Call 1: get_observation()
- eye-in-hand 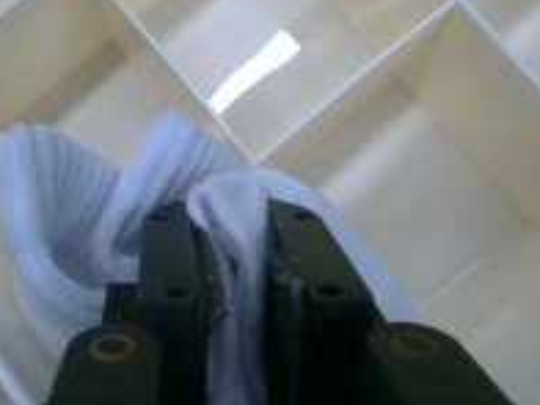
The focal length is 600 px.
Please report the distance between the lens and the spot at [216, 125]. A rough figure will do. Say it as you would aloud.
thirteen centimetres
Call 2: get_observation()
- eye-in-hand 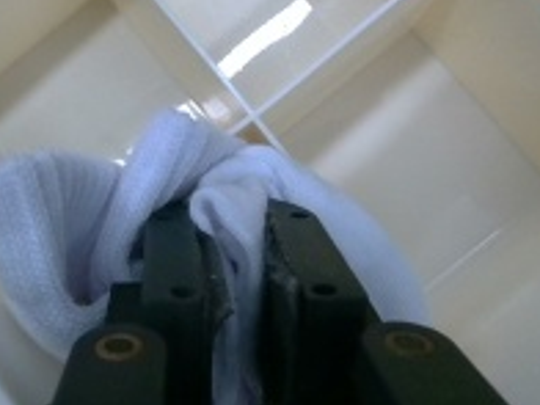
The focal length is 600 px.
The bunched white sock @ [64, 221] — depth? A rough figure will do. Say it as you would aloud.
nine centimetres
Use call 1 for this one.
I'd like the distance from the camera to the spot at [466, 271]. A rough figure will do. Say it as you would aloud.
seventeen centimetres
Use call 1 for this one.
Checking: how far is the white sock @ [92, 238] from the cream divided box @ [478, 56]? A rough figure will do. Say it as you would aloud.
ten centimetres
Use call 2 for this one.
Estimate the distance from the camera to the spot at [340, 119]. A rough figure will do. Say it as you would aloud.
sixteen centimetres
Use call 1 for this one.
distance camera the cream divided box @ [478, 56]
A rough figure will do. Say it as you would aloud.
fourteen centimetres
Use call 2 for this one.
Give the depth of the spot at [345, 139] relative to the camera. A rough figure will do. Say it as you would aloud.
sixteen centimetres
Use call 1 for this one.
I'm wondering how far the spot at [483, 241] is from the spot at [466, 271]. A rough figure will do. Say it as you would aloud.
one centimetre
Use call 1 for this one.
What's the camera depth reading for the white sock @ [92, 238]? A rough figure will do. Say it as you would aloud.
ten centimetres
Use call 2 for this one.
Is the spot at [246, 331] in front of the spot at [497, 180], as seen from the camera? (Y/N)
Y
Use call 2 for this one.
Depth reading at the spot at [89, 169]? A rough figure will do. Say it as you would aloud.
nine centimetres
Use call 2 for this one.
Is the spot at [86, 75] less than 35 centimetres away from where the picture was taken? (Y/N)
Y
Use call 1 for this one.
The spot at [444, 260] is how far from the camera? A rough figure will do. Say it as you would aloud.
seventeen centimetres
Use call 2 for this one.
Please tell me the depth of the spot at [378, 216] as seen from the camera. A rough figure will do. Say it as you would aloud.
sixteen centimetres
